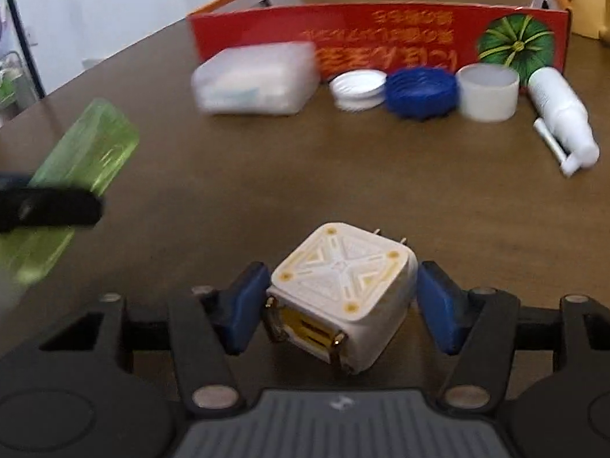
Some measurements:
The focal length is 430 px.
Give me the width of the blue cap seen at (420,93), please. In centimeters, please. 5.0 cm
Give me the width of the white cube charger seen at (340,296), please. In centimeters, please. 4.3 cm
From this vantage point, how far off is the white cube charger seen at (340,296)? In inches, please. 4.8 in
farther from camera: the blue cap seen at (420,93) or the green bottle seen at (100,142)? The blue cap
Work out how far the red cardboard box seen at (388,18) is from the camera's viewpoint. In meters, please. 0.305 m
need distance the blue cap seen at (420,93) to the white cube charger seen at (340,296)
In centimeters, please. 18.9 cm
